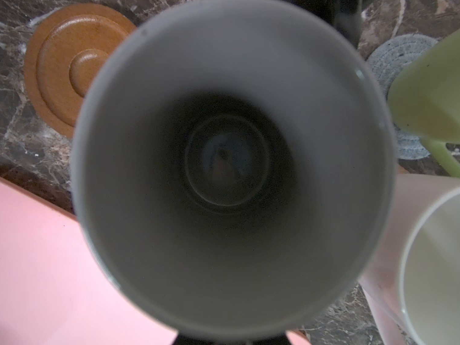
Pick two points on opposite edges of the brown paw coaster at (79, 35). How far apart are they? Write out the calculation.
Physical size ≈ 10.0 cm
Edge pixels: (36, 111), (100, 5)
Apparent size = sqrt((100 - 36)^2 + (111 - 5)^2) = 124 px
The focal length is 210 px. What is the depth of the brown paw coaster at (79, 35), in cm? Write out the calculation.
Depth = focal length * physical size / apparent size = 210 * 10.0 / 124 = 16.9 cm
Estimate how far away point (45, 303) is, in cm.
18.9
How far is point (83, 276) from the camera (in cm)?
19.0
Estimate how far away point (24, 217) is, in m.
0.184
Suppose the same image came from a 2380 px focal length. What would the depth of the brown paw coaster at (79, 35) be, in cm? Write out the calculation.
Depth = focal length * physical size / apparent size = 2380 * 10.0 / 124 = 191.9 cm
